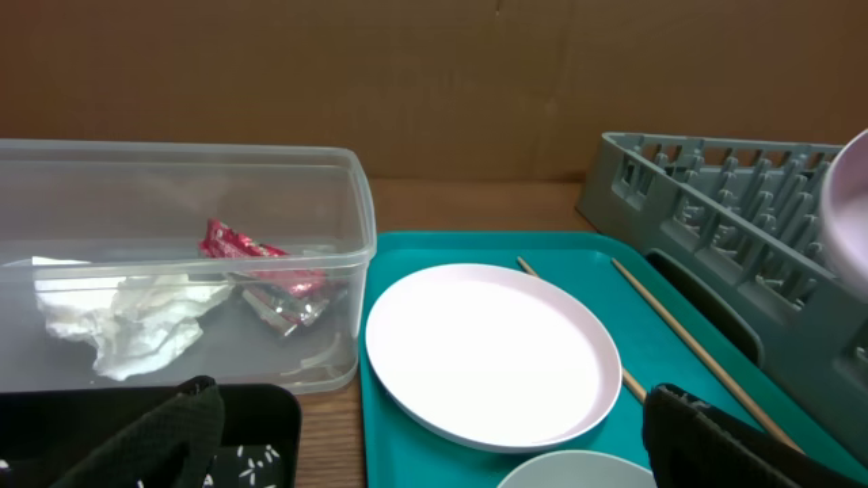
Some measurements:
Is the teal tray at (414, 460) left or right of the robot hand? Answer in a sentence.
The side of the gripper that the teal tray is on is the left.
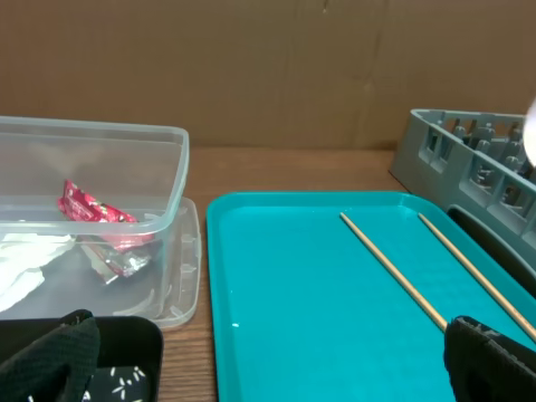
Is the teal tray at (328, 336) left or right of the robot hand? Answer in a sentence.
The side of the gripper that the teal tray is on is the right.
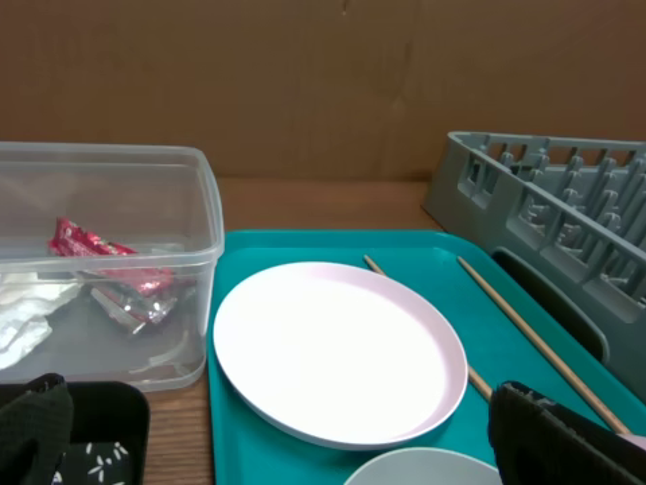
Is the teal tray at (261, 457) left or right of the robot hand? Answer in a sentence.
The side of the gripper that the teal tray is on is the left.
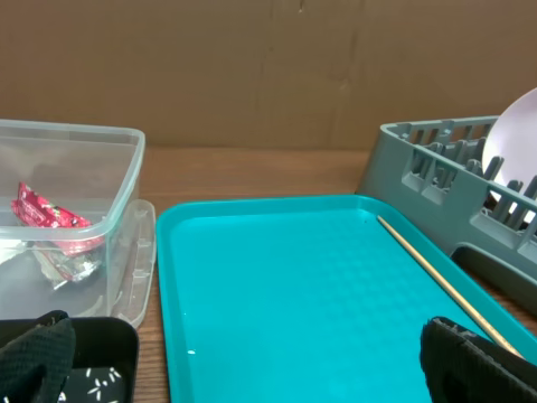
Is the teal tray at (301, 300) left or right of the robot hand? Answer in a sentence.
The side of the gripper that the teal tray is on is the right.
